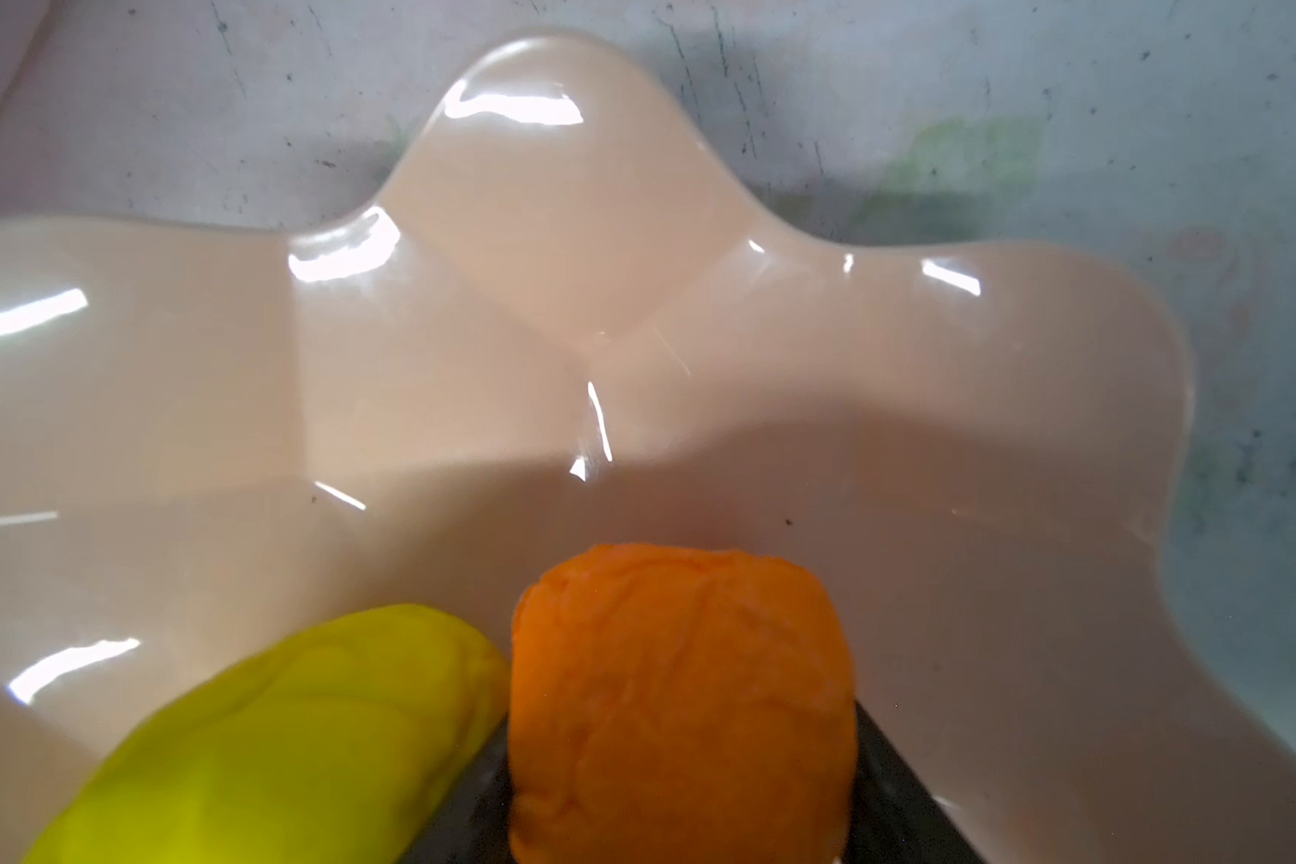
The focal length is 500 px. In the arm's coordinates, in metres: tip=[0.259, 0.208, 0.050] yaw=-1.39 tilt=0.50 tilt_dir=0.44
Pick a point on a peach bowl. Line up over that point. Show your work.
Peach bowl: at (569, 279)
Where the gripper would land: (691, 638)
Error right in the picture ~ -0.026 m
Error up in the picture ~ 0.083 m
Picture right, in the arm's axes = (cos(yaw), sin(yaw)) = (cos(-1.39), sin(-1.39)) = (0.180, -0.984)
Picture up, in the arm's axes = (-sin(yaw), cos(yaw)) = (0.984, 0.180)
Move = error right * picture right + error up * picture up = -0.026 * (0.180, -0.984) + 0.083 * (0.984, 0.180) = (0.077, 0.041) m
Target = tip + move = (0.259, 0.208) + (0.077, 0.041) = (0.336, 0.249) m
Length of the move = sqrt(0.077**2 + 0.041**2) = 0.087 m
Already lined up (within 0.02 m)? 0.087 >= 0.02, so no
